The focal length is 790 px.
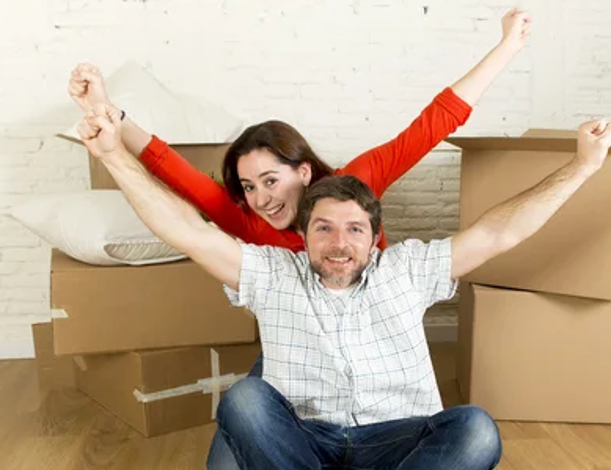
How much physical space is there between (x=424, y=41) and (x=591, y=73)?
693 millimetres

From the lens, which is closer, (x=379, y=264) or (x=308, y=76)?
(x=379, y=264)

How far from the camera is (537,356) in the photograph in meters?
2.28

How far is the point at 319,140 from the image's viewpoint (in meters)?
3.08

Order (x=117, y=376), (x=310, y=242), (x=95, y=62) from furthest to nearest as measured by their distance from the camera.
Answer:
1. (x=95, y=62)
2. (x=117, y=376)
3. (x=310, y=242)

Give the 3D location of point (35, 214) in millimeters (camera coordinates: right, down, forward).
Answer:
(-794, -59, 2347)

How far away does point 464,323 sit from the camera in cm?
247

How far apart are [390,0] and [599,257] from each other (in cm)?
138

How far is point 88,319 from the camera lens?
220 cm

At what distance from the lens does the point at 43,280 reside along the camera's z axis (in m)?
3.07

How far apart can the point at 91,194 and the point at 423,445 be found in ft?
4.47

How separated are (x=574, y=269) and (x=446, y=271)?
2.47 feet

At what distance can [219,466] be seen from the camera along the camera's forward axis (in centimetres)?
191

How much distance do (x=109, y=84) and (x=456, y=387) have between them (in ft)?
4.95

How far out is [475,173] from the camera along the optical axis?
231cm

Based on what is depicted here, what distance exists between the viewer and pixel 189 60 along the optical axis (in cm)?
297

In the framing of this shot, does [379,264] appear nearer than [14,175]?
Yes

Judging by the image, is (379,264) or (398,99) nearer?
(379,264)

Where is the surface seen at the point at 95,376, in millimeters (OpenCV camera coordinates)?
(-669, 450, 2508)

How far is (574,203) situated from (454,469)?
101 centimetres

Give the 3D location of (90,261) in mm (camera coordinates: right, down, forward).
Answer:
(-609, 77, 2249)

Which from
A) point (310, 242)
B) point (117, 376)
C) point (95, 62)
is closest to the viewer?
point (310, 242)

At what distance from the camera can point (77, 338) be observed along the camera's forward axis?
2.21 m
